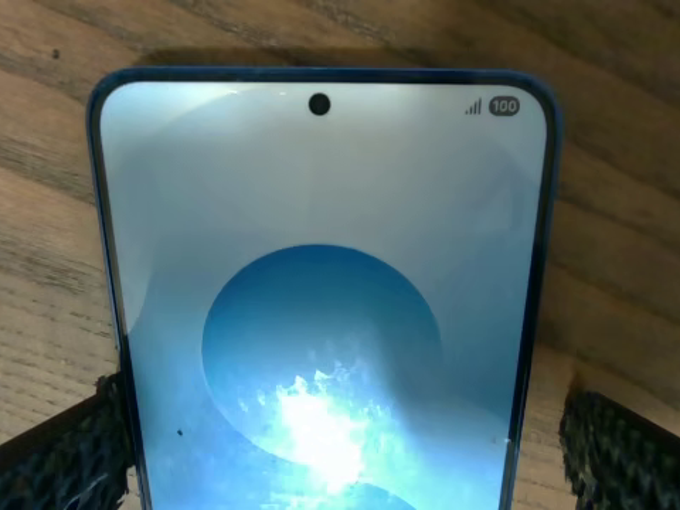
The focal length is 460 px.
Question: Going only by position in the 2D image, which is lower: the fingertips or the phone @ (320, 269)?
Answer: The fingertips are lower in the 2D image.

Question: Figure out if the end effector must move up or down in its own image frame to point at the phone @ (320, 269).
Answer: In the picture, up.

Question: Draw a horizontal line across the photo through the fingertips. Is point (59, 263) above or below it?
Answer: Point (59, 263) appears above the fingertips in the photo.

